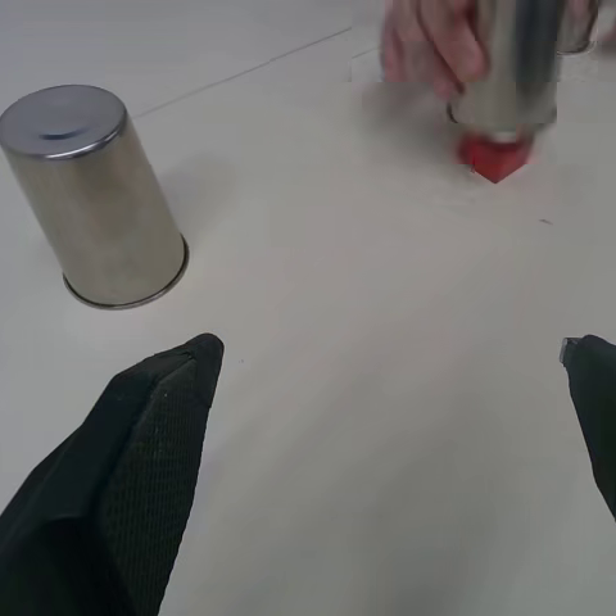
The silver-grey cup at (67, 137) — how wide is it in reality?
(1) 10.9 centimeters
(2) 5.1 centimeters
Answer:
2
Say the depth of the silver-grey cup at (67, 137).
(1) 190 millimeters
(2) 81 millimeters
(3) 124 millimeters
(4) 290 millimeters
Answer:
1
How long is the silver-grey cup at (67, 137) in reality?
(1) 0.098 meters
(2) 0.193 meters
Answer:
1
